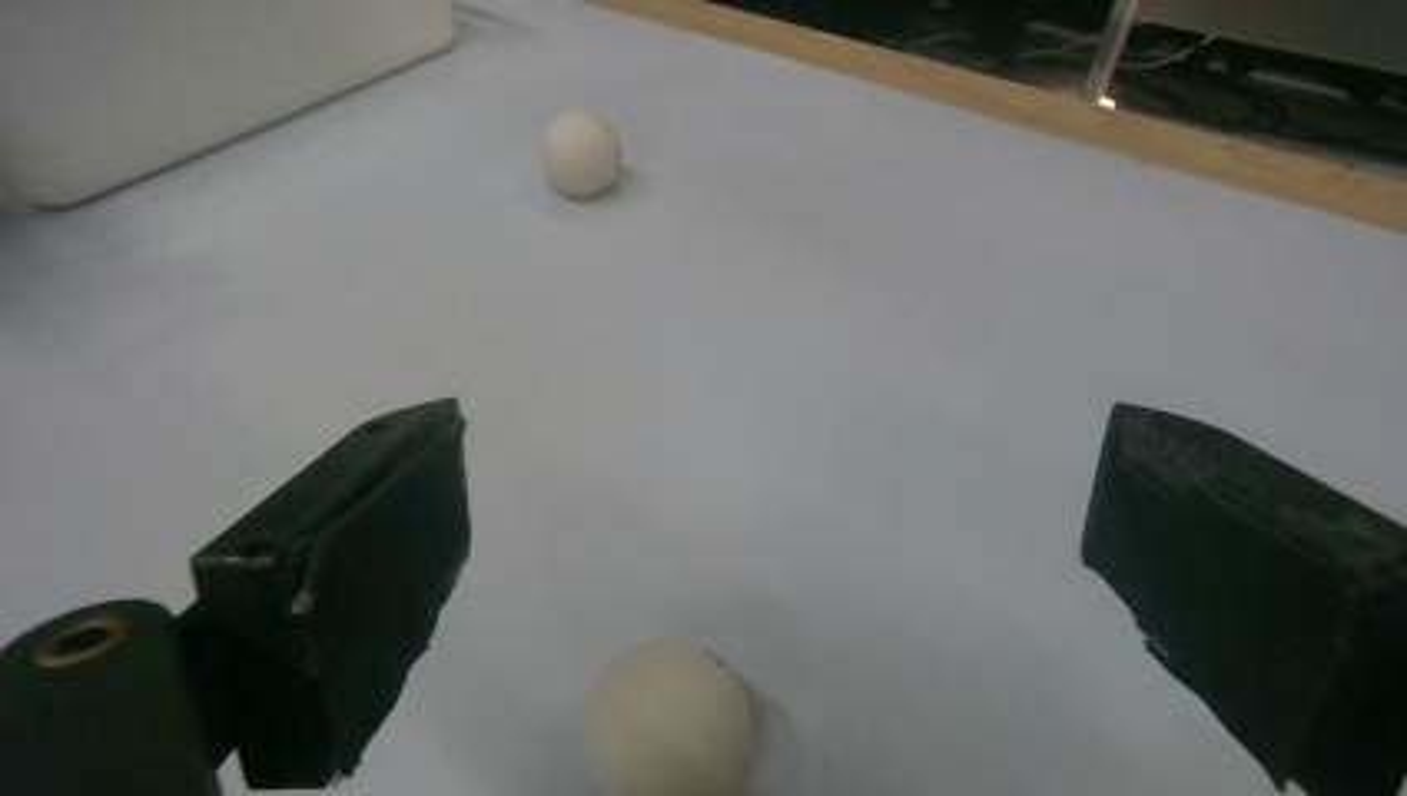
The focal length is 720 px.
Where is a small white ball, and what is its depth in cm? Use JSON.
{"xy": [579, 140], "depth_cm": 34.3}
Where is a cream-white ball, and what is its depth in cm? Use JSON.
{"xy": [671, 714], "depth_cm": 16.3}
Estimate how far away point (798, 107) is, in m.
0.43
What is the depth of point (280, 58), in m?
0.40
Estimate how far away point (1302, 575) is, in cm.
6.2
